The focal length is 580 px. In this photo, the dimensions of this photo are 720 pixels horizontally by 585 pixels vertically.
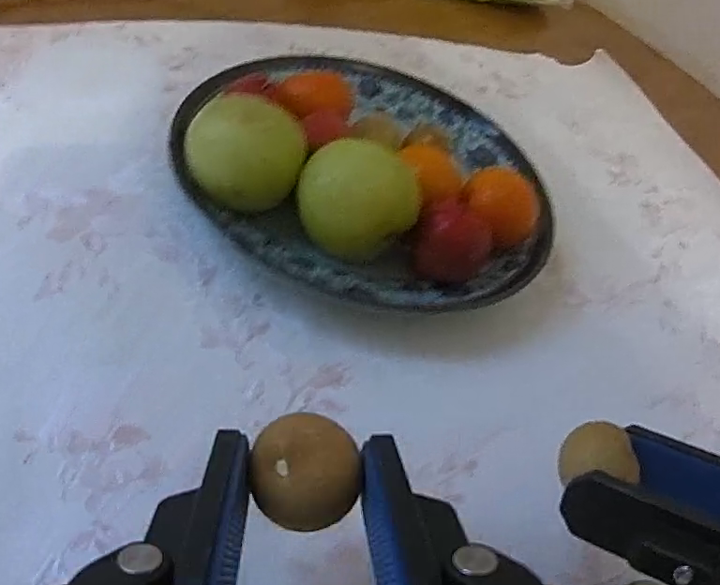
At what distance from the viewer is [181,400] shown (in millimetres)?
174

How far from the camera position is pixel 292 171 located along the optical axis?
0.211 metres

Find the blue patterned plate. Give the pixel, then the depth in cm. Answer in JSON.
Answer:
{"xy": [497, 286], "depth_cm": 22.4}

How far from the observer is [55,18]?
327 millimetres

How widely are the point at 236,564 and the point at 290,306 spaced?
0.403 ft

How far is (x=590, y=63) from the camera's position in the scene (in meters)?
0.473

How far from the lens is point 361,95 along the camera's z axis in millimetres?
305

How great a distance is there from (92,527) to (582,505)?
0.131 meters

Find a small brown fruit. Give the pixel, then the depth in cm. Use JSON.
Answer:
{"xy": [305, 471], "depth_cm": 10.9}

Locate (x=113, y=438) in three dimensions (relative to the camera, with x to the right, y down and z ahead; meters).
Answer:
(-0.073, 0.044, 0.159)

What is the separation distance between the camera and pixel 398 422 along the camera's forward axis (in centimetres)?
19.1

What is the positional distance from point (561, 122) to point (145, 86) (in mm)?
267

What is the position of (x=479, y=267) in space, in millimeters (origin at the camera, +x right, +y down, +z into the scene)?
(46, -10, 219)

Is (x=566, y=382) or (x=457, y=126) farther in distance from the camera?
(x=457, y=126)

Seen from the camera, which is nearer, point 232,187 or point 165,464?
point 165,464

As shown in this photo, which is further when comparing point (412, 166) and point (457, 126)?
point (457, 126)

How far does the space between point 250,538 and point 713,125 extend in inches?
23.58

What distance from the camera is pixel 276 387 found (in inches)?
7.34

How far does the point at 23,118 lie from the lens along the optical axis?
24.1 centimetres
